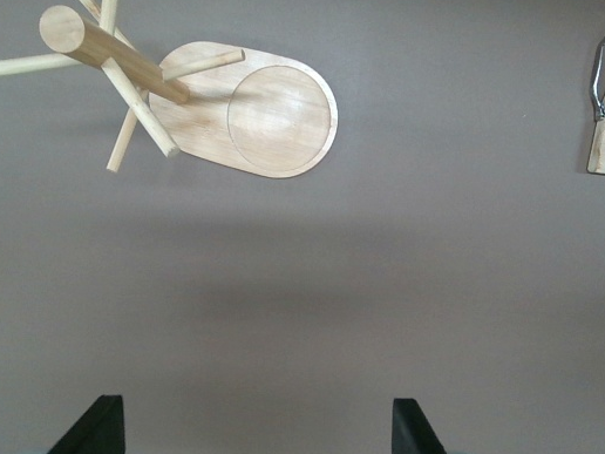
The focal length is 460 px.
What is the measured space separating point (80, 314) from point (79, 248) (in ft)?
0.286

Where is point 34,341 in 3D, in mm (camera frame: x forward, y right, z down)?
(566, -344, 147)

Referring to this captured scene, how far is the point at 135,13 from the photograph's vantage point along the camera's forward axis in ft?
1.647

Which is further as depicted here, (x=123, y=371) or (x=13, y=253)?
(x=123, y=371)

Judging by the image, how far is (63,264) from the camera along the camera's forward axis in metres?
0.550

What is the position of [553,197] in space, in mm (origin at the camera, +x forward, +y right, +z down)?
(562, 307, -36)

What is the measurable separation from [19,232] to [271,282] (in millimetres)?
314

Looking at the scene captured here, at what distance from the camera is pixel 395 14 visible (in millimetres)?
516

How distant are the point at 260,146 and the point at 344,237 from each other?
149 mm

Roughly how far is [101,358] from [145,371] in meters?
0.059

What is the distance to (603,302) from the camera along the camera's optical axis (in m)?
0.589

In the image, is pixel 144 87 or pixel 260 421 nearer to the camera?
pixel 144 87

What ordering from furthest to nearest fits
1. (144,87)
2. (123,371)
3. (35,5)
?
(123,371)
(35,5)
(144,87)

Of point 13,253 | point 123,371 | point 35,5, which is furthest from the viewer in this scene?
point 123,371

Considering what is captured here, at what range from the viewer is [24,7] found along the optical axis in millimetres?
495

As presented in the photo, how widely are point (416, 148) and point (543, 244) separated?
0.665 ft

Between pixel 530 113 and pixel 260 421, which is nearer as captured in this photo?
pixel 530 113

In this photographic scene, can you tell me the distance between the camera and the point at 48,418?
0.586m

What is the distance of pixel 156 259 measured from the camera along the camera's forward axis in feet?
1.819

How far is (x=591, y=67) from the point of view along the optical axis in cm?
53.7

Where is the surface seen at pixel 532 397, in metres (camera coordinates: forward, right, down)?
(0.610, 0.308, 0.228)

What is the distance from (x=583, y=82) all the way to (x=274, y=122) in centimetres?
36.3

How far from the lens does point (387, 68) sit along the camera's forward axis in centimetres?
52.6
